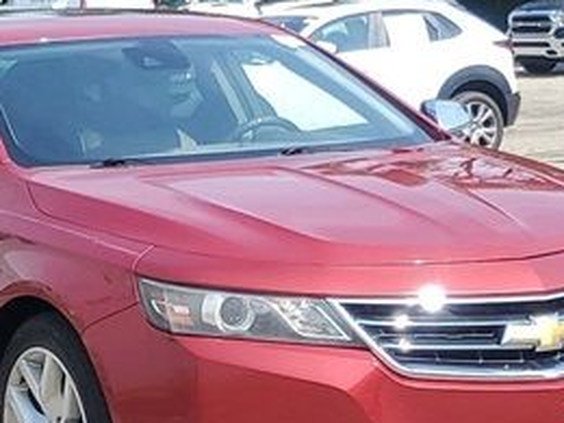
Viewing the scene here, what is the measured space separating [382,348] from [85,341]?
0.82m

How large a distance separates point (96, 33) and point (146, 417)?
1979 mm

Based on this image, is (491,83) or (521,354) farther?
(491,83)

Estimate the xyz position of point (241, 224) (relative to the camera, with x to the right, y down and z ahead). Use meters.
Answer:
(-0.11, 0.03, 5.36)

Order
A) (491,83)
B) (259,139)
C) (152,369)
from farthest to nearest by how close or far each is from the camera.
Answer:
1. (491,83)
2. (259,139)
3. (152,369)

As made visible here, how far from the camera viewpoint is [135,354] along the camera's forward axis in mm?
5177

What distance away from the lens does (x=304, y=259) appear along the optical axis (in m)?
5.16

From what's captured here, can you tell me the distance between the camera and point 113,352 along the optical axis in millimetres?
5229

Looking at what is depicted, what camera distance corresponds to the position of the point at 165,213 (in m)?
5.46

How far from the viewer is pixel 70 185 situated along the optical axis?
5.78 metres

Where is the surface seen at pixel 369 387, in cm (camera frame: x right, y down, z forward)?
(22, 44, 503)

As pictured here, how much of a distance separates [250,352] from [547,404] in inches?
31.2

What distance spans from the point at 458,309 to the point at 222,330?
607 millimetres

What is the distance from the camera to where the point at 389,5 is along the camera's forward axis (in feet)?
63.0

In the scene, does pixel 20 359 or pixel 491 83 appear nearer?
pixel 20 359

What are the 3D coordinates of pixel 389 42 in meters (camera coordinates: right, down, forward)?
(1.00, -1.57, 18.80)

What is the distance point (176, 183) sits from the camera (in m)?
5.81

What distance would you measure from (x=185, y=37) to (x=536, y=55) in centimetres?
2702

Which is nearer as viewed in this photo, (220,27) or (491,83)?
(220,27)

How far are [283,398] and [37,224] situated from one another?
40.3 inches

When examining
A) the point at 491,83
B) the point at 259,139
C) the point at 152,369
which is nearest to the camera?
the point at 152,369

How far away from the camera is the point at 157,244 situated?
5.30m

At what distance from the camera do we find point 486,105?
18.8 meters
